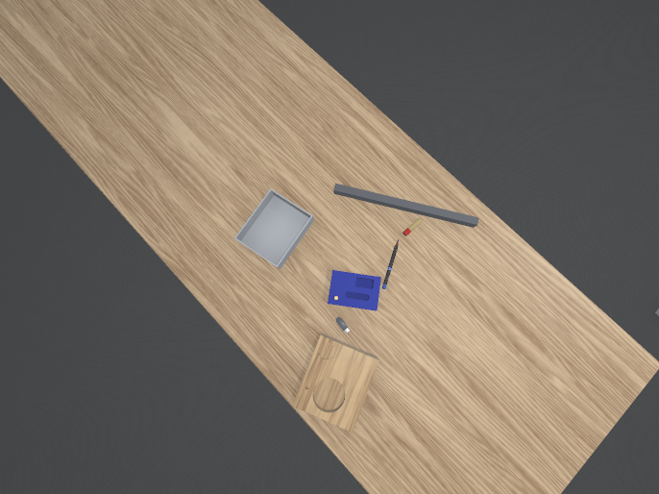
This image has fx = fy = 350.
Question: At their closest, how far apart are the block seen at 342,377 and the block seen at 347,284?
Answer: 55 mm.

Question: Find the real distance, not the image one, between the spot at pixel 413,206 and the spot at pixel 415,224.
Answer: 36 mm.

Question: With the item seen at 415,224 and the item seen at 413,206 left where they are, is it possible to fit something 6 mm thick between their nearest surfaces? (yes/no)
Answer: Yes.

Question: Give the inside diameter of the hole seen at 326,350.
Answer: 28 mm.

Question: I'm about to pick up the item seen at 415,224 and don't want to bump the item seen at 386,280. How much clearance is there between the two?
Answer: 15 mm.

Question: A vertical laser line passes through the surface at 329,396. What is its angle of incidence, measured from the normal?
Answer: 0°.

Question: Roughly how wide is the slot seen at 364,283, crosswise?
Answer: 16 mm.

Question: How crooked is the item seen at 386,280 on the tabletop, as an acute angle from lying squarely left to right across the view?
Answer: 72°.

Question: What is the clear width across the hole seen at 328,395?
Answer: 54 mm.

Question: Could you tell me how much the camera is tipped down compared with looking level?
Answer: 80°.

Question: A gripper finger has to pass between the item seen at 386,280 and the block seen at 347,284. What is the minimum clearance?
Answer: 11 mm.

